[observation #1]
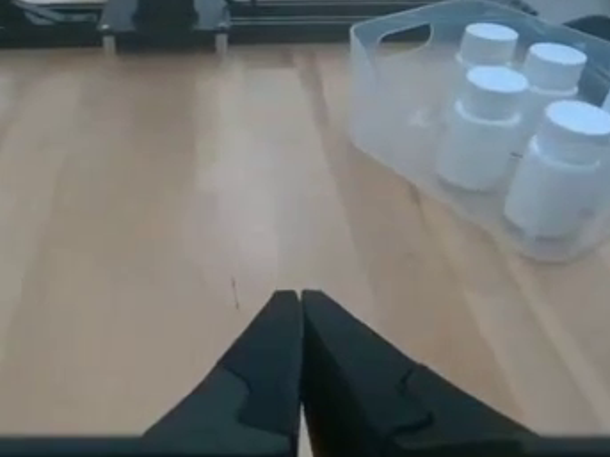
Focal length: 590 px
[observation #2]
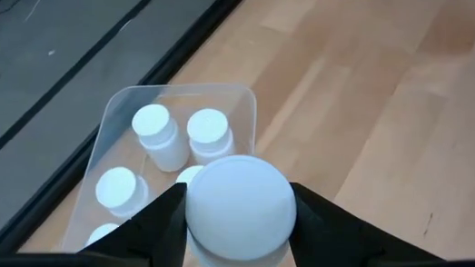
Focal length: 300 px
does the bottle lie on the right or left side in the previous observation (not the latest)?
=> Right.
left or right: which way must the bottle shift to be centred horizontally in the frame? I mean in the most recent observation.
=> Right.
